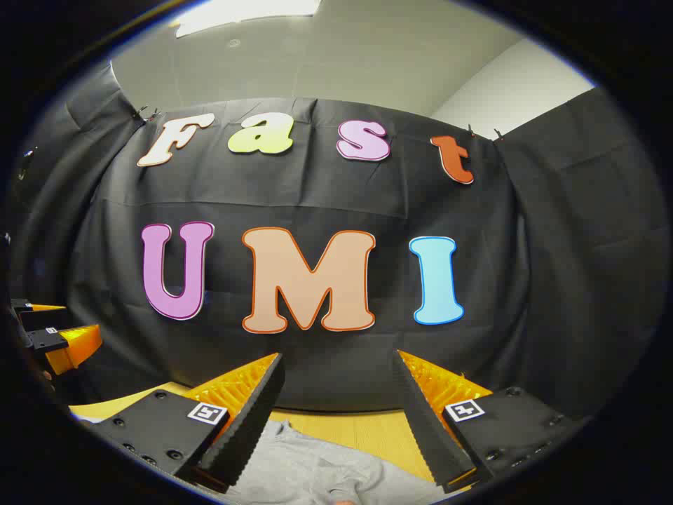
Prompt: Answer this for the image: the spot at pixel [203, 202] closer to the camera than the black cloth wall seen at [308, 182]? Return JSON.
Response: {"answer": true}

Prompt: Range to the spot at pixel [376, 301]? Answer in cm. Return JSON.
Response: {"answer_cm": 60.9}

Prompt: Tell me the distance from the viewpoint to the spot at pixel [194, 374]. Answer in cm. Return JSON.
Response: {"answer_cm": 49.8}

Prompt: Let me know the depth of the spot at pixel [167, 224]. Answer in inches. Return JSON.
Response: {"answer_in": 21.5}

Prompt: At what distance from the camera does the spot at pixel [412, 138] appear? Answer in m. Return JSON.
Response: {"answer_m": 0.853}

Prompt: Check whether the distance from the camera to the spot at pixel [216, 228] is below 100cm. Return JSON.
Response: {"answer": true}

